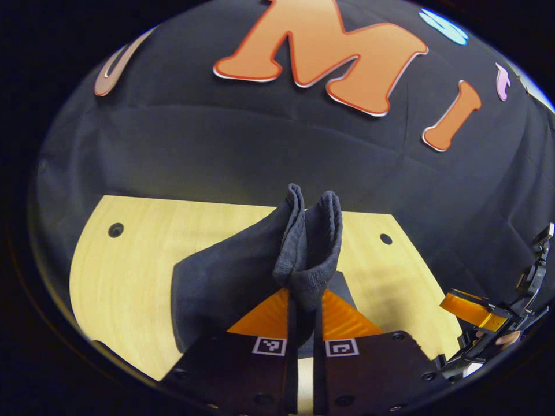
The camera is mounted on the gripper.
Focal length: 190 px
What's the distance to the point at (380,268) from the camera position in cm?
46.5 cm
Depth check: which is nearer the camera, the point at (326,133) or the point at (233,91)?
the point at (233,91)
Report the depth value at the point at (311,291). Answer in cm.
11.0 cm
The point at (196,246) — depth in cm?
45.5 cm
Tell me the distance between the camera and the point at (406,315). Answer in cm.
35.4 cm
How far back from the lens is the point at (359,260) in cm?
46.5 cm
How far are the point at (311,291) and the point at (326,133) from each other in cm?
35.6 cm
how far apart the point at (196,246) and the point at (359,260)
Answer in cm.
45.0 cm
